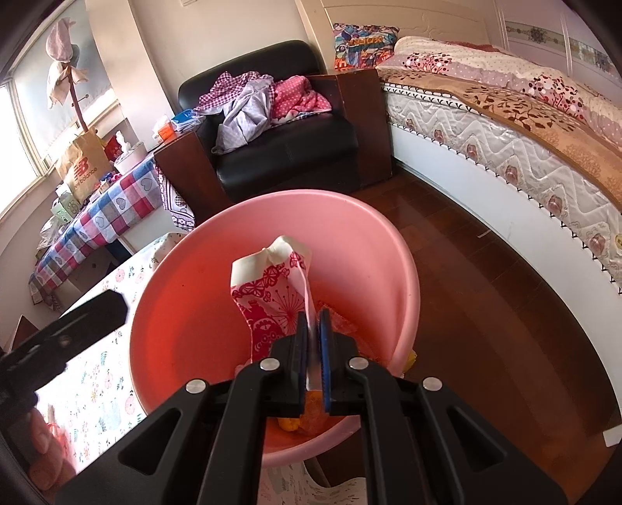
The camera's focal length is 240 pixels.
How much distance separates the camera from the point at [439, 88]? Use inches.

21.1 inches

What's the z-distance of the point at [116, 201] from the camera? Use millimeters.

719 millimeters

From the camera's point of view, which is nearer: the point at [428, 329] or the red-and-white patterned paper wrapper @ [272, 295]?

the red-and-white patterned paper wrapper @ [272, 295]

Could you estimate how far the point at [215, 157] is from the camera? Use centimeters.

82.7 centimeters

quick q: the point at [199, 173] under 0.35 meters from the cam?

no

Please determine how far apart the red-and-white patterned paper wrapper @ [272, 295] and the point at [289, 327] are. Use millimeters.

20 millimeters

